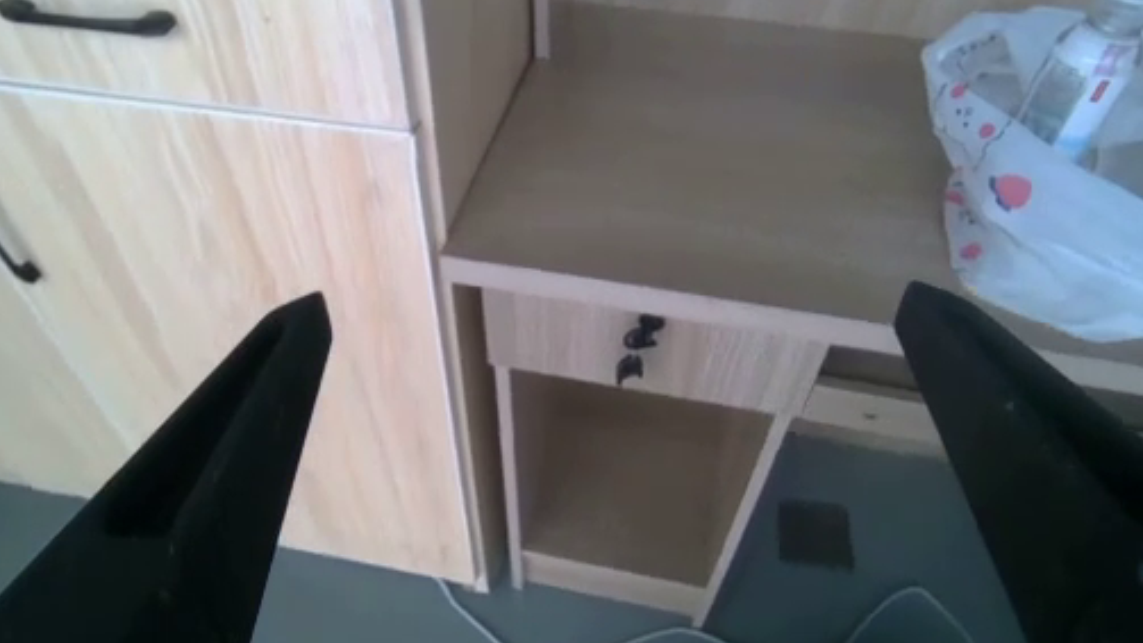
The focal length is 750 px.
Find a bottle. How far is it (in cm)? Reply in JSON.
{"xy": [1078, 82], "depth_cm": 49.3}
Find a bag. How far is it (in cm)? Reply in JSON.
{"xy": [1119, 251], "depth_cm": 47.5}
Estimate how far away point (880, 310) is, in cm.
52.8
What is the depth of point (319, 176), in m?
0.52
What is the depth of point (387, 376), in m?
0.68
